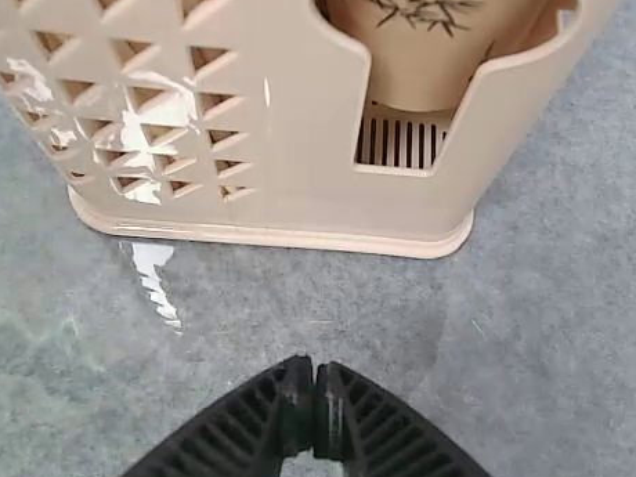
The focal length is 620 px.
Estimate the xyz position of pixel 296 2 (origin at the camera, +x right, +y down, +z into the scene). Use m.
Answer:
(-0.004, -0.044, 0.120)

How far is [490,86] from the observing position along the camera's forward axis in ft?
0.449

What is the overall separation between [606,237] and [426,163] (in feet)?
0.342

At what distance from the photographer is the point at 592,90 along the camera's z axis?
0.267m

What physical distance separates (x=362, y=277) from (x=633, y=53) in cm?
16.6

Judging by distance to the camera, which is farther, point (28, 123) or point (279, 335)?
point (279, 335)

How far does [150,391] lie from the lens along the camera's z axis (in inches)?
8.09

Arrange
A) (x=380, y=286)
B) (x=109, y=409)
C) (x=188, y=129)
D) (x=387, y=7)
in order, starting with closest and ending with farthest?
(x=387, y=7)
(x=188, y=129)
(x=109, y=409)
(x=380, y=286)

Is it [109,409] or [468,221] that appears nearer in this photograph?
[109,409]

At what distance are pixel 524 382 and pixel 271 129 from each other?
0.125 m

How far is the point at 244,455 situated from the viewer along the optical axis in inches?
3.92

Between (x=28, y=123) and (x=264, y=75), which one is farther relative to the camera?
(x=28, y=123)

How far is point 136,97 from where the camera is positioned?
153mm

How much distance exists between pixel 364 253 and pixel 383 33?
0.106 m

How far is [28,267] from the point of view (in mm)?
222

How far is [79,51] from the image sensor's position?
5.49 inches

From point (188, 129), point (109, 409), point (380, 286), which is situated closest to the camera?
point (188, 129)

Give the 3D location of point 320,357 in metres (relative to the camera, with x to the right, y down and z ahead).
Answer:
(0.001, 0.041, 0.212)

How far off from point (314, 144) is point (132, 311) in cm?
9.4

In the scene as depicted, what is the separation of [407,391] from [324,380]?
91 millimetres

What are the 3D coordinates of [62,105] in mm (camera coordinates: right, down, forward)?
(-62, -32, 160)

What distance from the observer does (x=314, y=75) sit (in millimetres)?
139

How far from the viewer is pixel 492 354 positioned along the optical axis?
0.705ft
